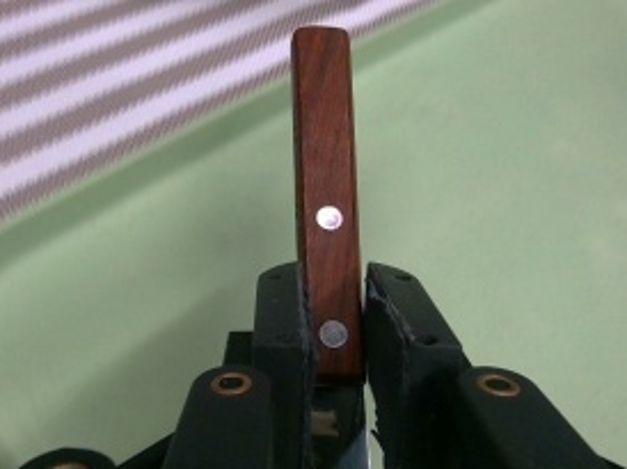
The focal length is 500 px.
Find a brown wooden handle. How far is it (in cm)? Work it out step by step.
Location: (328, 257)
Edge pixels: (298, 207), (355, 204)
Span in the image = sqrt((355 - 298)^2 + (207 - 204)^2) = 57 px
True span: about 1.1 cm
Distance from the camera = focal length * true span / span in the image = 500 * 1.1 / 57 = 9.6 cm
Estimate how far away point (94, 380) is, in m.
0.138
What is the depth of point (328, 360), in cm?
9.2
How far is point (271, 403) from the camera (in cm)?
6.7
